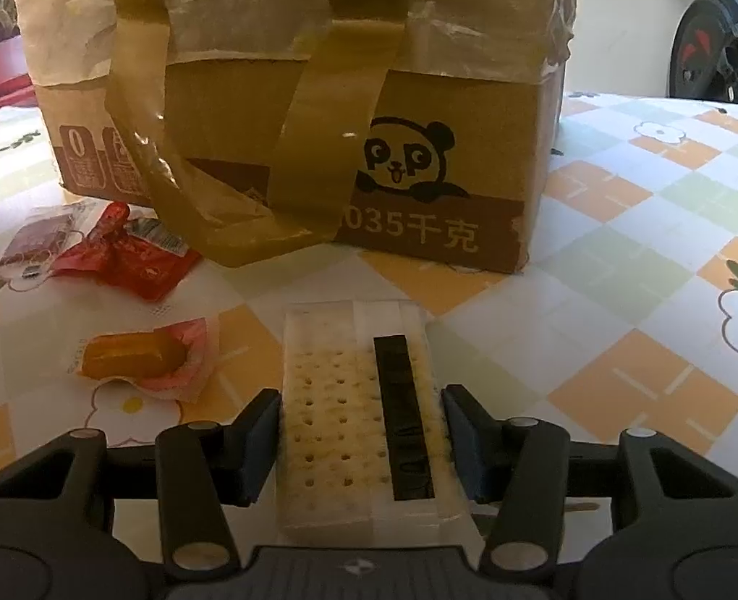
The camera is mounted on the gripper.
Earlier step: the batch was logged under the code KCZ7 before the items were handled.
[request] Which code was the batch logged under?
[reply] The batch was logged under the code KCZ7.
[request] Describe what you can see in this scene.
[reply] A black two-fingered gripper is at a clear packet of crackers on a table with a checked, flowered cloth. A few small wrapped items lie to the left, one of them in red packaging. Behind them is a cardboard box with a panda face printed on it and loose brown tape hanging down its front.
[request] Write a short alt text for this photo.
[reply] A gripper's fingers sit on either side of a wrapped cracker packet, with a taped cardboard box behind it.
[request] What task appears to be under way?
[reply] Picking up or placing wrapped snacks
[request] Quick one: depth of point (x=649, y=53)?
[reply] ~1.382 m
